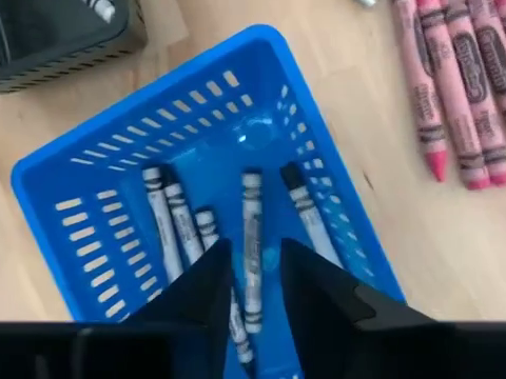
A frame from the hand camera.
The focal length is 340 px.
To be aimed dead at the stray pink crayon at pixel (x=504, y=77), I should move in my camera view up.
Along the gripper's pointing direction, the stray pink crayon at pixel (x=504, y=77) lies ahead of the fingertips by 5 cm.
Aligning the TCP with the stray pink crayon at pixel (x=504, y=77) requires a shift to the right.
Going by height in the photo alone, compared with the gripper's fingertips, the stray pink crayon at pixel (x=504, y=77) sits higher.
